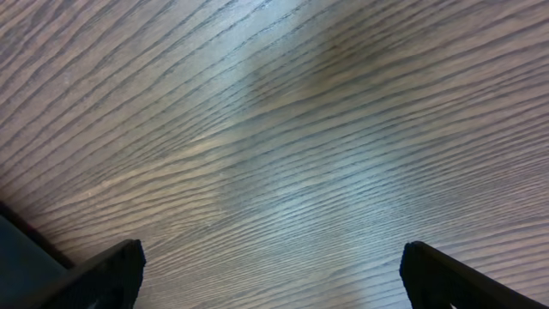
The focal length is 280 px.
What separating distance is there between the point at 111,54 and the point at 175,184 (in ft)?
0.346

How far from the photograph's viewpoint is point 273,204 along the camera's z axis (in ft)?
0.749

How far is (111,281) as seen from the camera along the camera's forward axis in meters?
0.077

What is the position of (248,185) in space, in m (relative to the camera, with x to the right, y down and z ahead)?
(-0.019, 0.026, 0.222)

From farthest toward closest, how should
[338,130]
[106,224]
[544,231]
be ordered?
[106,224], [544,231], [338,130]

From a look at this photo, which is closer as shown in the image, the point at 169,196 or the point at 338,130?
the point at 338,130

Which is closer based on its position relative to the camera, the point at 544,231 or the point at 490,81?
the point at 490,81

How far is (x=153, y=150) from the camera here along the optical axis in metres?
0.216

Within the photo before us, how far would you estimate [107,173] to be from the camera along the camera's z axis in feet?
0.758

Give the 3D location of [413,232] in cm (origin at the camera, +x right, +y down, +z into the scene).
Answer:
(11.6, 6.5, 22.7)

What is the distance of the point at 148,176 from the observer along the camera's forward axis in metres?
0.228

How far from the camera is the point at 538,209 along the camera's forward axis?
8.10 inches

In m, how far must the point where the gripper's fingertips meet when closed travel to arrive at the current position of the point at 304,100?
0.117

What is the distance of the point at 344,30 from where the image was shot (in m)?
0.164

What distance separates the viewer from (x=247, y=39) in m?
0.172

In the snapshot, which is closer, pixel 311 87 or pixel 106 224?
pixel 311 87

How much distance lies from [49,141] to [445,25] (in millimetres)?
293

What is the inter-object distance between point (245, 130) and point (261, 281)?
0.527 ft

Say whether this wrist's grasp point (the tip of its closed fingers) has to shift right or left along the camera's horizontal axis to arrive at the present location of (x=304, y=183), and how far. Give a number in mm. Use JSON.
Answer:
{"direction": "right", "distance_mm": 25}

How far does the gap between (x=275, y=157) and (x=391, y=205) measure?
9.9 cm

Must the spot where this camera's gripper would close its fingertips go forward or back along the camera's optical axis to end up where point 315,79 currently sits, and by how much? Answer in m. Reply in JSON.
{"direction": "forward", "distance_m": 0.084}

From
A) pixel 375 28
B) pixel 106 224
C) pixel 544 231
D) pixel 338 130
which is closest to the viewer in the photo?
pixel 375 28

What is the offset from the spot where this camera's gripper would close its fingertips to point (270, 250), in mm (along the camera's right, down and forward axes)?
(-1, 53, 157)

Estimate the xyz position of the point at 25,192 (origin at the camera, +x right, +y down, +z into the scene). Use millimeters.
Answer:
(-225, 36, 251)

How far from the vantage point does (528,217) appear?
0.210m

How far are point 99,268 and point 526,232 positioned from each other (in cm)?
28.5

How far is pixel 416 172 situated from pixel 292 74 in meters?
0.115
